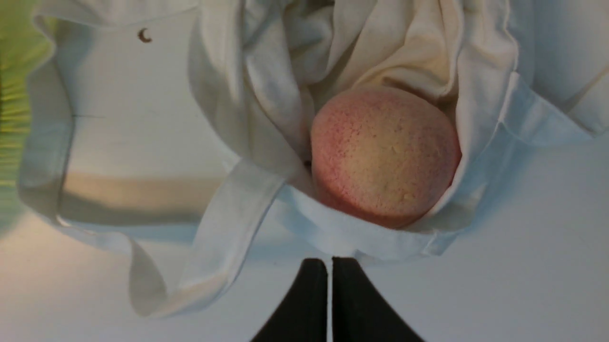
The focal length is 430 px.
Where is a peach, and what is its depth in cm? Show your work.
Location: (383, 156)
Endpoints: (312, 129), (452, 180)
Size in pixels = sqrt((452 - 312)**2 + (180 - 129)**2) = 149 px
Real size ~ 7.6 cm
Depth = focal length * real size / size in pixels = 430 * 7.6 / 149 = 21.9 cm
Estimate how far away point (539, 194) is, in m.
0.28
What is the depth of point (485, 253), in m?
0.28
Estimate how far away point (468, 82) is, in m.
0.22
